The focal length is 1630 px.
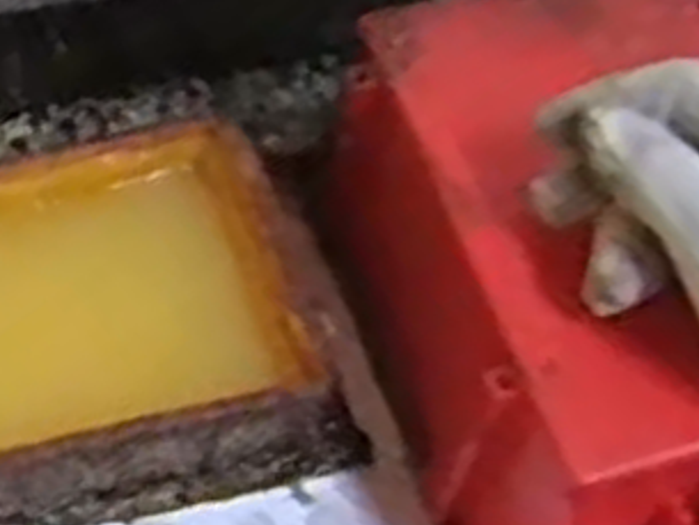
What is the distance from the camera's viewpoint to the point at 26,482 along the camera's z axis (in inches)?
23.40

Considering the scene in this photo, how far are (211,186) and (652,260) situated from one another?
0.191m

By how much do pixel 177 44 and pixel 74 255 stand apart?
11.3 cm

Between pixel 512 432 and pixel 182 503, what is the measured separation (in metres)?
0.147

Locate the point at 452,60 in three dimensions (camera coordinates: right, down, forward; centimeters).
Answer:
(3.8, -7.6, 63.2)

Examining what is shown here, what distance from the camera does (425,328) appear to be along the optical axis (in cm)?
64.2

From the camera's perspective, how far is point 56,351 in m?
0.768

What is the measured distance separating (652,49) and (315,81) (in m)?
0.169

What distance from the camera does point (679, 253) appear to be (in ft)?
1.772

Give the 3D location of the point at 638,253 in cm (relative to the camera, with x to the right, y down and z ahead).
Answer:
(9.4, -0.3, 55.3)

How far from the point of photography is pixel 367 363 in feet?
2.256

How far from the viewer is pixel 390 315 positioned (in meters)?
0.673

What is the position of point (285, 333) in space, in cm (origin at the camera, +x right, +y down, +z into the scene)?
(-2.5, 2.7, 62.5)

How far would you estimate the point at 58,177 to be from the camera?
0.643 metres

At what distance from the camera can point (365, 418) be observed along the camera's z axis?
0.672 metres

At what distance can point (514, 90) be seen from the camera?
2.045 feet
